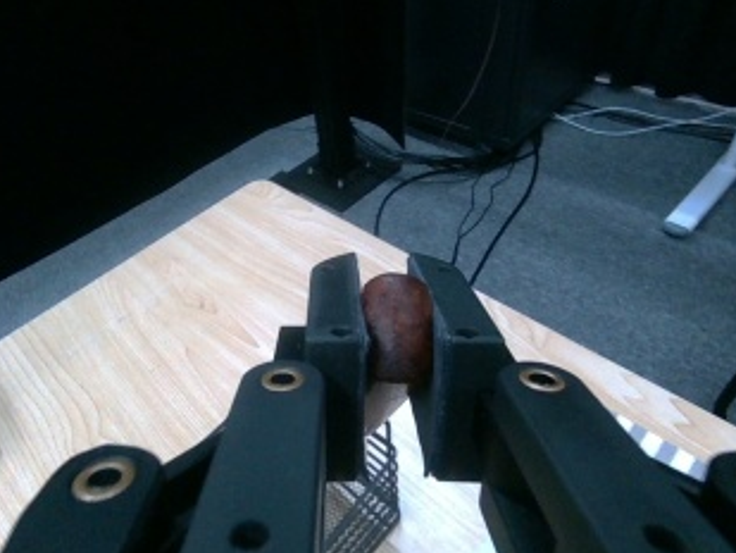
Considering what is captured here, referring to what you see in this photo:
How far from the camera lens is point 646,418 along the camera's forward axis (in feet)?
1.420

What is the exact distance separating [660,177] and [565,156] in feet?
0.919

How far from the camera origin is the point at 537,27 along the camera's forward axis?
145.5 centimetres

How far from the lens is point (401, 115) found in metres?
1.505

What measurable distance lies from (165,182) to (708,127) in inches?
67.89

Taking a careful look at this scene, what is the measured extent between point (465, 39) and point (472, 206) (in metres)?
0.477

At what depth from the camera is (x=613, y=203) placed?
1.540m

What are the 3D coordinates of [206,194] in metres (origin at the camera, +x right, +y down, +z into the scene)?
(-0.542, -0.274, 1.693)

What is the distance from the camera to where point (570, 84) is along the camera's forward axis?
1840 millimetres

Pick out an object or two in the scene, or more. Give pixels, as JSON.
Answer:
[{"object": "rack", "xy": [363, 501]}]

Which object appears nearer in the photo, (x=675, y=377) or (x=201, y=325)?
(x=201, y=325)

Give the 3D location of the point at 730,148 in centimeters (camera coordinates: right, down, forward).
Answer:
(102.2, -36.1, 153.6)

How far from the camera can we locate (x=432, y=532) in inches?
14.94

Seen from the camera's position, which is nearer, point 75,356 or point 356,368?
point 356,368

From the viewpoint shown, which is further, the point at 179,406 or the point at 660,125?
the point at 660,125

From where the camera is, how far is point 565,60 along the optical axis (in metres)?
1.713

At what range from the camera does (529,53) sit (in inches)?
58.48

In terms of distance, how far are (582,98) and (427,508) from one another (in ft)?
6.387
